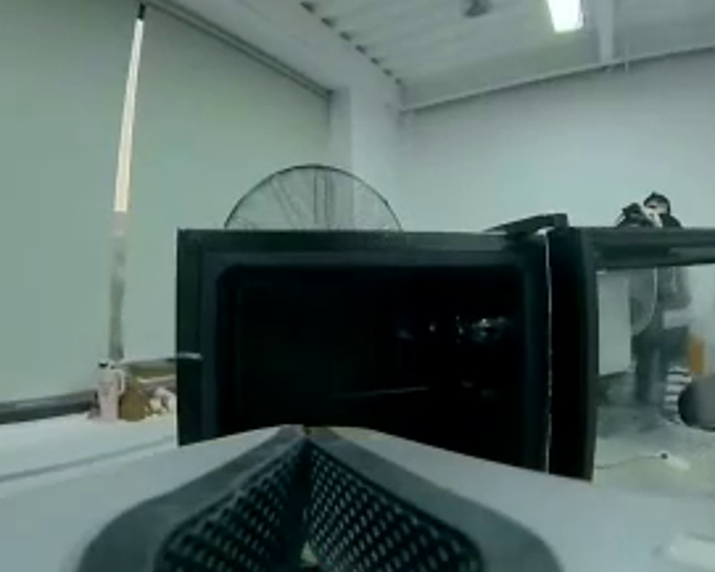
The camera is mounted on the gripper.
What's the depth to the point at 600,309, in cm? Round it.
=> 39 cm from the camera.
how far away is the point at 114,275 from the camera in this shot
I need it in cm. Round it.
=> 168 cm.
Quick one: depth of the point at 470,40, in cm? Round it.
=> Around 286 cm.
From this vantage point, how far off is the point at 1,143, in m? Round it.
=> Around 1.16 m.
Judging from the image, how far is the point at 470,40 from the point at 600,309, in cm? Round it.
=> Around 325 cm, point to point.
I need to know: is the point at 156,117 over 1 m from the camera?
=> Yes.
